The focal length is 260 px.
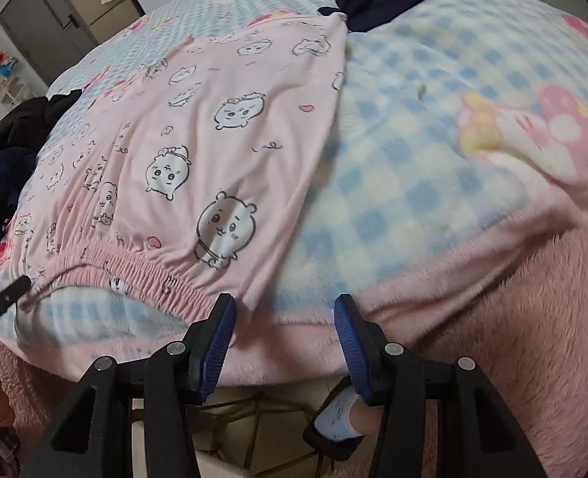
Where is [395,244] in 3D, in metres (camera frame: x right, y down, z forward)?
(0.046, 0.003, 0.109)

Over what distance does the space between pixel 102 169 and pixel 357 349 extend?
0.864ft

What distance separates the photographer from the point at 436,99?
5.08 inches

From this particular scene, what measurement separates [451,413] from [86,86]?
96.8 centimetres

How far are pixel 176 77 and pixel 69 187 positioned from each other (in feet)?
0.604

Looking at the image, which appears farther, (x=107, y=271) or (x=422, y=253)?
(x=107, y=271)

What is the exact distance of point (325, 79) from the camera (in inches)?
6.47

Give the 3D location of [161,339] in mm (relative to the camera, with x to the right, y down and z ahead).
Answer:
(-80, 61, 133)

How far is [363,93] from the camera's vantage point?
151 mm

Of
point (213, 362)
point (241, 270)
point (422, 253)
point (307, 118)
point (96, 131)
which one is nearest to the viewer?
point (213, 362)

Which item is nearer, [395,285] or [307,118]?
[395,285]

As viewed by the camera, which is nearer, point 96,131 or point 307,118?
point 307,118

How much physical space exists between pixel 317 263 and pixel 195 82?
0.225m

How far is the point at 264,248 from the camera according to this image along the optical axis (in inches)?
4.90

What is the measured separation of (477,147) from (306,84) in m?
0.126

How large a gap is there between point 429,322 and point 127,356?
0.184 metres

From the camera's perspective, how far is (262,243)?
125mm

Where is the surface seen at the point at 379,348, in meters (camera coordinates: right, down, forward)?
(0.030, 0.038, 0.079)

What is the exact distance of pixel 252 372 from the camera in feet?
0.422

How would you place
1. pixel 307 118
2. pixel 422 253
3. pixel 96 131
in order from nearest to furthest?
pixel 422 253 < pixel 307 118 < pixel 96 131

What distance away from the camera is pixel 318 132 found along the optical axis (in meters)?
0.144

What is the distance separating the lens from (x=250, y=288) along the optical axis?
12.2 cm

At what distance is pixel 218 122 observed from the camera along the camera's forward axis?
0.538ft
